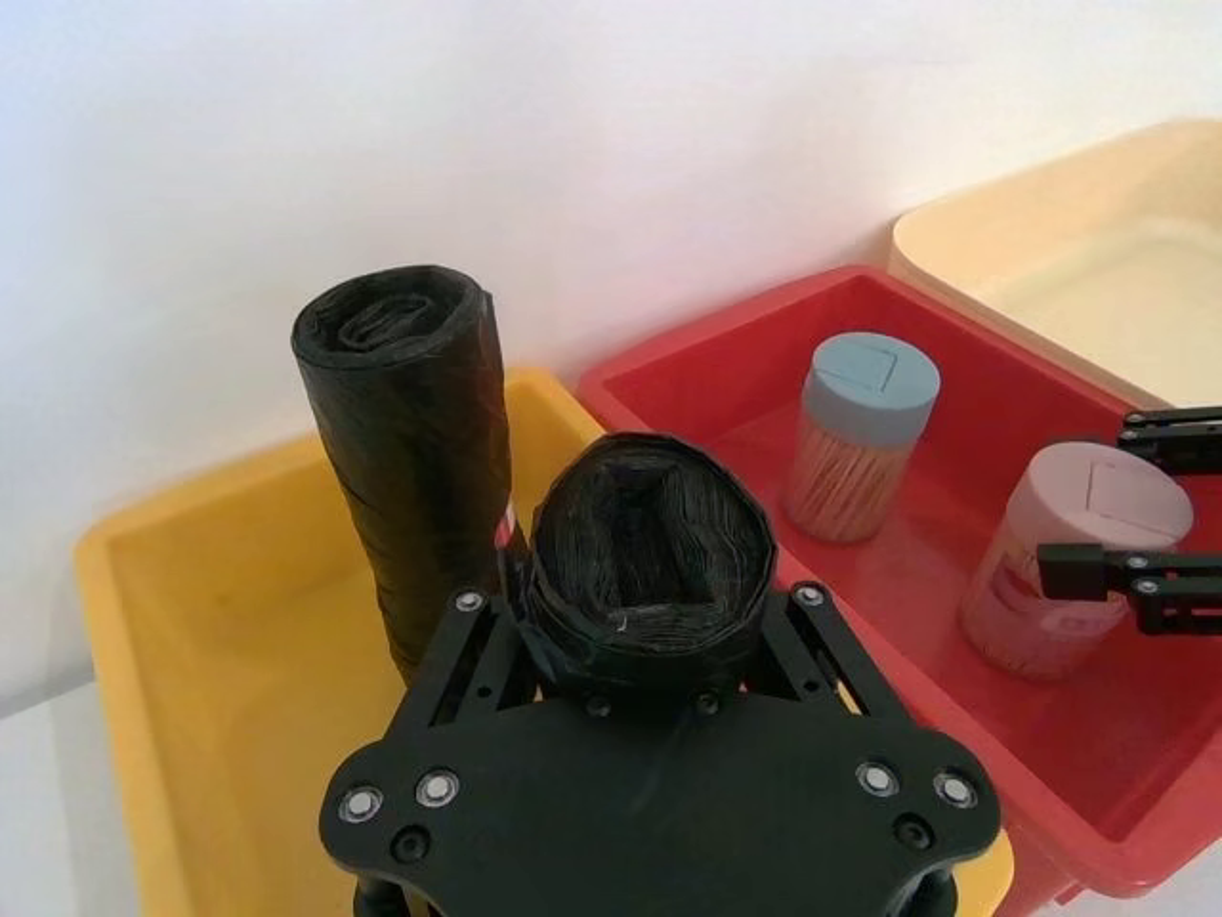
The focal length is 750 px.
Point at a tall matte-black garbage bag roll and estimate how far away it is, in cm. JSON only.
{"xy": [396, 348], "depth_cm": 17.4}
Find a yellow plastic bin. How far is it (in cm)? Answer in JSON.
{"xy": [249, 673], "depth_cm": 27.7}
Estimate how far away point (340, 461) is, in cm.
19.4
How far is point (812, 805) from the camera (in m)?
0.107
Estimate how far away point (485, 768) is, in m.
0.114
